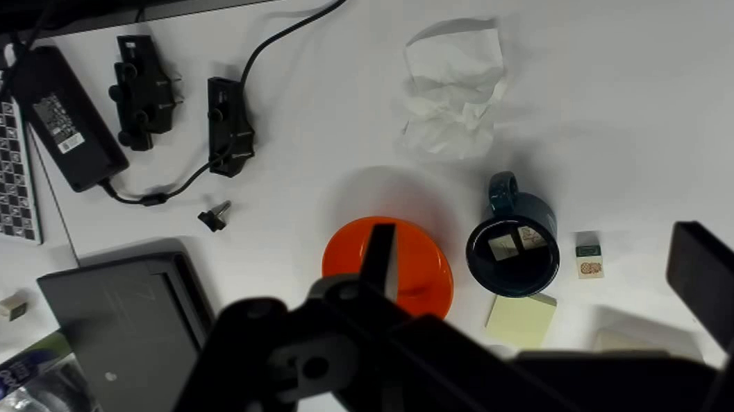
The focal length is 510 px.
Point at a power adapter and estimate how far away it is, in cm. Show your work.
Pixel: (65, 120)
Endpoints: (36, 135), (91, 101)
Span in pixels = √((91 - 36)² + (135 - 101)²) = 65 px
Physical span ≈ 9.1 cm
Distance = focal length × physical span / span in pixels = 510 × 9.1 / 65 = 71.4 cm
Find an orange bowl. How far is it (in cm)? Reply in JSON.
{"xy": [430, 254], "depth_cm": 65.1}
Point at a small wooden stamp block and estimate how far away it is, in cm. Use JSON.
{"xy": [589, 267], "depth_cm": 60.8}
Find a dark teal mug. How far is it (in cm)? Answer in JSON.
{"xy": [540, 212], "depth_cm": 57.2}
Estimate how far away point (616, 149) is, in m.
0.578
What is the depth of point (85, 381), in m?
0.845
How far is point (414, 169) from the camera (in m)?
0.631
